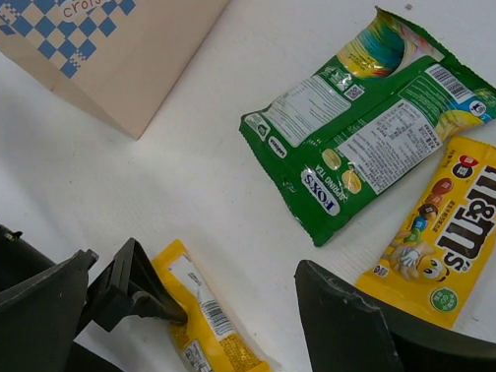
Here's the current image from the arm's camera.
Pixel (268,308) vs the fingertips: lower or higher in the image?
Lower
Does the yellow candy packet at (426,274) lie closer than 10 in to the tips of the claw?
Yes
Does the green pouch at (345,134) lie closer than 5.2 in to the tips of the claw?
No
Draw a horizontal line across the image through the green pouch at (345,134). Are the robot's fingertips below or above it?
Below
